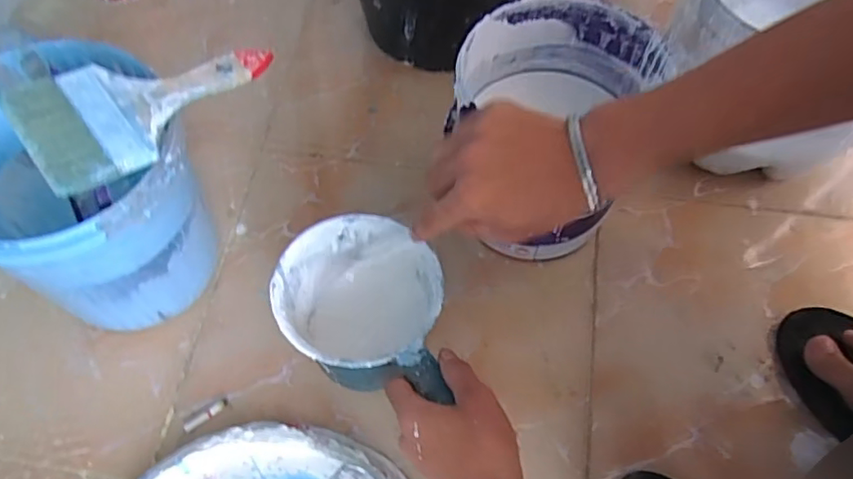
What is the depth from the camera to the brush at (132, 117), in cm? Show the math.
Opposite edges: (5, 115), (272, 59)
True span across the line of sight: about 21.3 cm
Apparent span = sqrt((272 - 5)^2 + (115 - 59)^2) = 273 px
Focal length: about 590 px
Depth = focal length * true span / apparent span = 590 * 21.3 / 273 = 46.0 cm
